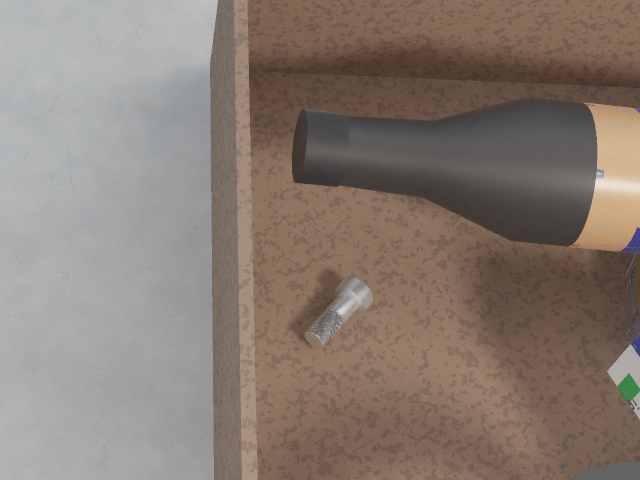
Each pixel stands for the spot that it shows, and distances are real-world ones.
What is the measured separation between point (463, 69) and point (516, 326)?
0.432 ft

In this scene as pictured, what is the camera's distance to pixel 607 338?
37.02 inches

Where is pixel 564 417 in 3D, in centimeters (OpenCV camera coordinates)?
(10.3, 7.5, 91.7)

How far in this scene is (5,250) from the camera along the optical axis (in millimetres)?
932

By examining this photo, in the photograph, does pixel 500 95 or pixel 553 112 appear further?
pixel 500 95

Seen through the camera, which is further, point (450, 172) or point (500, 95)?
point (500, 95)

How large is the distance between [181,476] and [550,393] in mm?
161

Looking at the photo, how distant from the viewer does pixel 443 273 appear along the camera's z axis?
948 mm

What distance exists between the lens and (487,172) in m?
0.873

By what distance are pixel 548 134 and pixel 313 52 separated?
0.498 ft

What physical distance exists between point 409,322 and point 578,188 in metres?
0.105

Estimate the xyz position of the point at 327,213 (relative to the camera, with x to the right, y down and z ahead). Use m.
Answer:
(0.003, -0.012, 0.958)

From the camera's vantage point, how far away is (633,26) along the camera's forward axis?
3.202ft

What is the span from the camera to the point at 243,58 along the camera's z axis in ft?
2.793

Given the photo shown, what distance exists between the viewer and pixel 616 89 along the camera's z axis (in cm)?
101.4

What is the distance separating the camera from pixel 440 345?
0.929 meters

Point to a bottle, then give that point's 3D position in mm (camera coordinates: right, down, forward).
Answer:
(494, 167), at (70, -29, 872)
